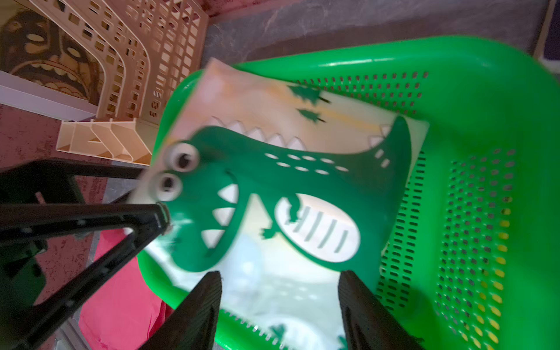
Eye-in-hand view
- camera-to-basket at (469, 286) distance: 14.4cm
- tool-frame up/down offset to the basket at (469, 286): Down by 4.6cm
- finger-to-red sheet at (123, 314) gap: 41.3cm
- left/right shift for the basket at (469, 286): Right by 14.1cm
